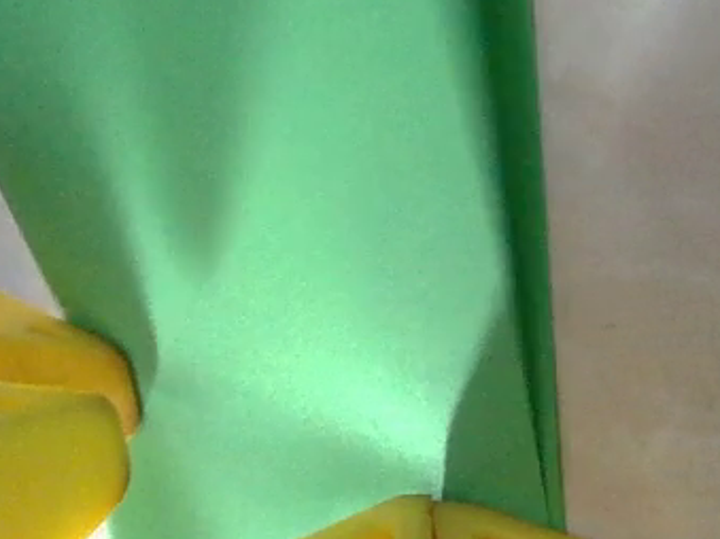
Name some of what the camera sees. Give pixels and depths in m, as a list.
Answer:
- paper (258, 130): 0.089 m

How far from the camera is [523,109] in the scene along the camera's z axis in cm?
6.4

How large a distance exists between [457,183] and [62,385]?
0.279 ft

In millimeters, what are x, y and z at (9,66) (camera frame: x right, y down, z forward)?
(-54, -31, 132)

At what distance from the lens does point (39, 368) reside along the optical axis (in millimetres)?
131

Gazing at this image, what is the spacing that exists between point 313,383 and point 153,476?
0.200 ft

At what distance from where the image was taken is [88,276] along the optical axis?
0.453 ft

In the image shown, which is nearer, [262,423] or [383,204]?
[383,204]

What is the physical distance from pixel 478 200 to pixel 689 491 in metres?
0.029

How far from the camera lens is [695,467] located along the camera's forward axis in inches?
2.54

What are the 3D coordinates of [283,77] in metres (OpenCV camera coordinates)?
(-0.007, -0.019, 0.083)

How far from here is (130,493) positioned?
0.161 meters

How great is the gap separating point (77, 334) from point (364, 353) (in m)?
0.066

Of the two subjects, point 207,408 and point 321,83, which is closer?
point 321,83

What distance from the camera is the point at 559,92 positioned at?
0.061 metres

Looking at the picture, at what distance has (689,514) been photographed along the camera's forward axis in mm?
66

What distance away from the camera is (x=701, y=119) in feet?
0.175

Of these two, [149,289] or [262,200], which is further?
[149,289]
